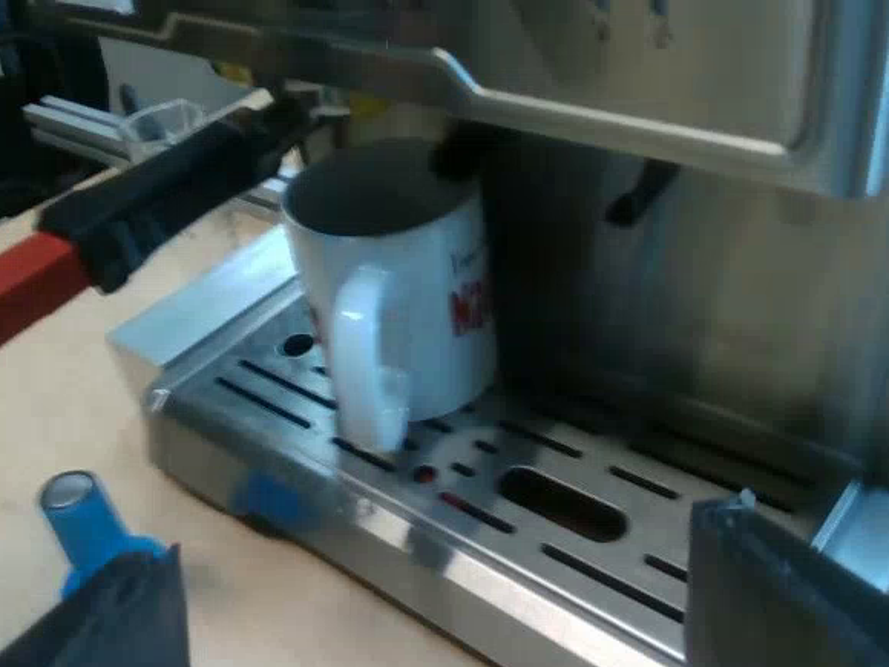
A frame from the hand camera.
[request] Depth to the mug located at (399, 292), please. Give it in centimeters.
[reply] ~36.0 centimeters
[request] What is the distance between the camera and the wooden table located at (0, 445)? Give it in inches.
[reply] ~20.8 inches
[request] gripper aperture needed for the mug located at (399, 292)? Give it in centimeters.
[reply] ~7.5 centimeters
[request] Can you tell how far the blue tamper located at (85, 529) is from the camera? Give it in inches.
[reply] ~15.2 inches
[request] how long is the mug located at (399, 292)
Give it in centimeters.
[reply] ~12.0 centimeters
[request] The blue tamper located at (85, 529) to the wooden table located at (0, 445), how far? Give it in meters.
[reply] ~0.174 meters
